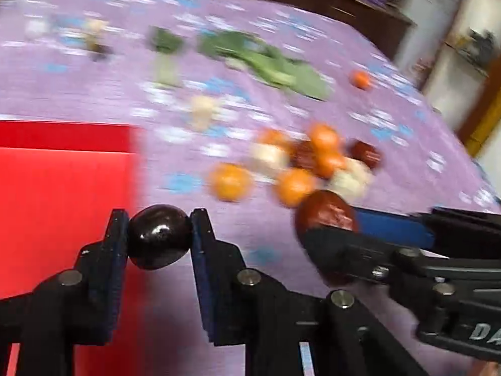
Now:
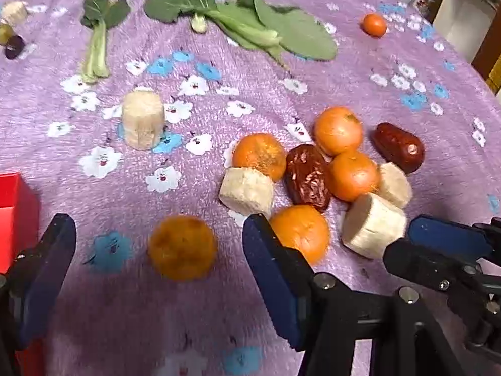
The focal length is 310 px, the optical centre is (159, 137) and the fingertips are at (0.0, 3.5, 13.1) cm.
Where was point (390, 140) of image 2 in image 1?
[360, 150]
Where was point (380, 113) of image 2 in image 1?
[355, 136]
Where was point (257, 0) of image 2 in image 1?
[276, 53]
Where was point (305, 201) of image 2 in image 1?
[304, 166]
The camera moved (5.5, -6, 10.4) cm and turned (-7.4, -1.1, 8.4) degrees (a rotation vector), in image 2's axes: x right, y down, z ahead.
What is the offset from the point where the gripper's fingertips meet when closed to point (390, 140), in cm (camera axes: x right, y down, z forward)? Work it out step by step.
Match in image 1: (360, 150)
Lens distortion: too large to triangulate
Depth by eye ≈ 18.4 cm
Right of the camera ≈ 17.2 cm
Down from the camera ≈ 0.2 cm
From the fingertips = (right, down, depth) - fingertips = (17.2, 0.2, 18.4) - (0.0, 3.5, 13.1) = (17.2, -3.3, 5.3) cm
Between the fingers? no
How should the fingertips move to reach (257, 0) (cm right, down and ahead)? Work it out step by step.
Match in image 1: (276, 53)
Lens distortion: too large to triangulate
Depth by eye ≈ 28.7 cm
Right of the camera ≈ 10.1 cm
Down from the camera ≈ -14.2 cm
From the fingertips = (right, down, depth) - fingertips = (10.1, -14.2, 28.7) - (0.0, 3.5, 13.1) = (10.1, -17.7, 15.6) cm
Between the fingers? no
